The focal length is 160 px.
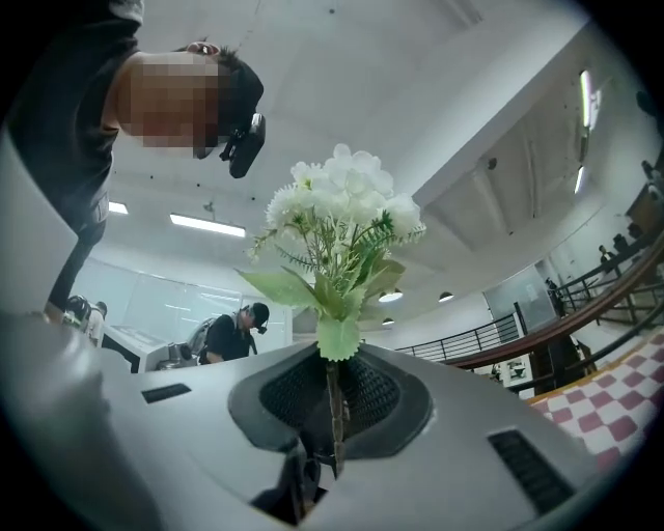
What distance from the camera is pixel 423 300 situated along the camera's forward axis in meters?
5.794

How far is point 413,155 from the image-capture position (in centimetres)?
107.0

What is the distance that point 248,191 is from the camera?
225.1 cm

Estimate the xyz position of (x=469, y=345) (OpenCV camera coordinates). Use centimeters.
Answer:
(429.3, 258.0, 368.9)

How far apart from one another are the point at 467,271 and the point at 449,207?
9.558 ft

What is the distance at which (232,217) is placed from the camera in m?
2.578

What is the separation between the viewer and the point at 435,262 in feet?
13.980

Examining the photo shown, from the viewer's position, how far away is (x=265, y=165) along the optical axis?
6.420 feet

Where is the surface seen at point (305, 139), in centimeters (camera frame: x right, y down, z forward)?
(-37.7, -166.6, 173.7)

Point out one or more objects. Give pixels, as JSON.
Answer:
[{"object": "bundled stems", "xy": [334, 413]}]

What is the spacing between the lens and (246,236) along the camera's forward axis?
2926 millimetres

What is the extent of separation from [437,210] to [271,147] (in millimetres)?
3093

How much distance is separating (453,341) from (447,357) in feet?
2.001

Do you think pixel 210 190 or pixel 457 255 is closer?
pixel 210 190

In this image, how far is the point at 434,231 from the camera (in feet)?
10.449

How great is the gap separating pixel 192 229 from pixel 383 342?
7.389 meters

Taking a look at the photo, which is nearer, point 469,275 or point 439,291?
point 469,275

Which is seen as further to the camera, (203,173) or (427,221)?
(427,221)
